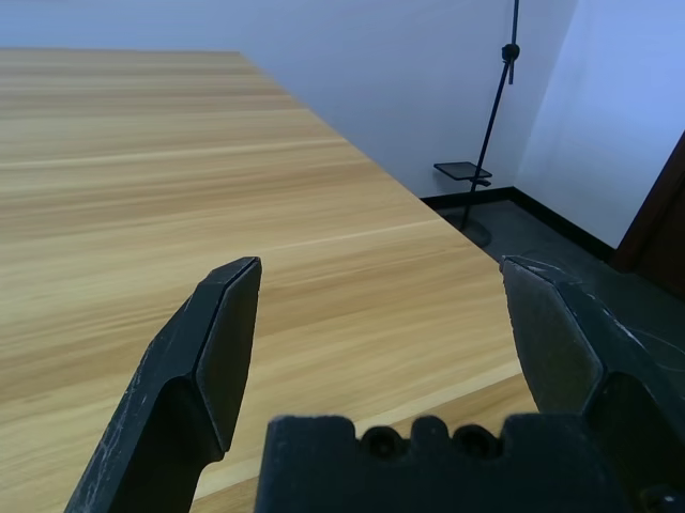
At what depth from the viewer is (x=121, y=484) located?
62mm

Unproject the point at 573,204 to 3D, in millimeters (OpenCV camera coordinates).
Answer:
(1060, -228, 1867)

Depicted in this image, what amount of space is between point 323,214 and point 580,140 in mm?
1801

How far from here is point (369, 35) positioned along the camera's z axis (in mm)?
1311

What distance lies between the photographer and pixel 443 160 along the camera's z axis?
5.799ft

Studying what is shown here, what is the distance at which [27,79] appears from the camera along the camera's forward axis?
63.1 cm

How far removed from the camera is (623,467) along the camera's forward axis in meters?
0.074

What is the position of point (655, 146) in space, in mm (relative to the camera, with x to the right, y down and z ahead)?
(1187, -404, 1543)

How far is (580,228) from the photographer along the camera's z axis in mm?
1861

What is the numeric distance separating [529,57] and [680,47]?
48.5 centimetres

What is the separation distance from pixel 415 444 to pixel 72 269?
303mm

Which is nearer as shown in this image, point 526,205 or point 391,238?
point 391,238

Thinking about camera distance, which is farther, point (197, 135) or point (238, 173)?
point (197, 135)

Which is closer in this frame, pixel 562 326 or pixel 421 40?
pixel 562 326

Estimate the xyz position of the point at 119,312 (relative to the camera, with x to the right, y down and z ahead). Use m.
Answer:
(-0.135, 0.036, 0.259)

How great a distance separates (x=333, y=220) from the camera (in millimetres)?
375

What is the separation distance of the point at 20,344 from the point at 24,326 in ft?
0.051

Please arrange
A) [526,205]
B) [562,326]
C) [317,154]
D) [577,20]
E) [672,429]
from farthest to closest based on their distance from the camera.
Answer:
1. [526,205]
2. [577,20]
3. [317,154]
4. [562,326]
5. [672,429]

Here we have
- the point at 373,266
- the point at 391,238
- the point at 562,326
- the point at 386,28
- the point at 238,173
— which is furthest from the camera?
the point at 386,28

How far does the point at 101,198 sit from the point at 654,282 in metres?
1.993

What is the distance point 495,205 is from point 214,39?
64.20 inches

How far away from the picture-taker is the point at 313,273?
308 millimetres

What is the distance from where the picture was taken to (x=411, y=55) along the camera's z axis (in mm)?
1423
